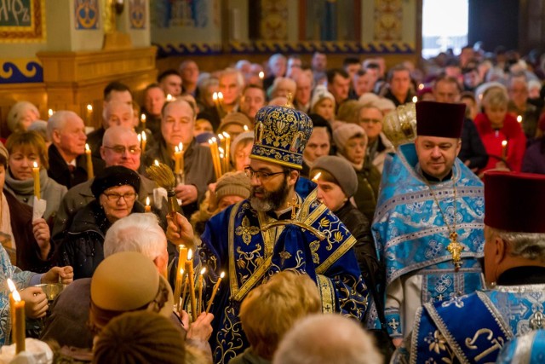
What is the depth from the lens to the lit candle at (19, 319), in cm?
282.2
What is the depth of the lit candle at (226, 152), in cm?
633.2
